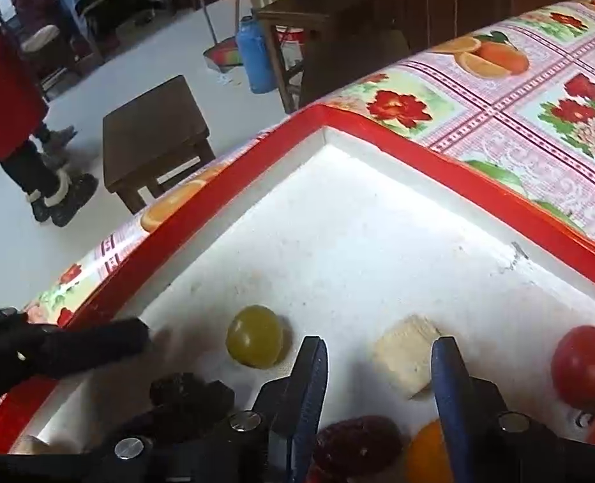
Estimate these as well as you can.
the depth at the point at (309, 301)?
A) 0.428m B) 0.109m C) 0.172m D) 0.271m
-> C
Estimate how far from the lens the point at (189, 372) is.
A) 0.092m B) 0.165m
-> B
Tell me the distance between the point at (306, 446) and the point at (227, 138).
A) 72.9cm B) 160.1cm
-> B
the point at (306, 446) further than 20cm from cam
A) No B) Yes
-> A
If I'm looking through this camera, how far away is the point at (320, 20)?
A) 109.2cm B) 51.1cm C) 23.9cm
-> A
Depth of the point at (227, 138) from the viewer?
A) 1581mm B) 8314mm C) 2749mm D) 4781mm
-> A
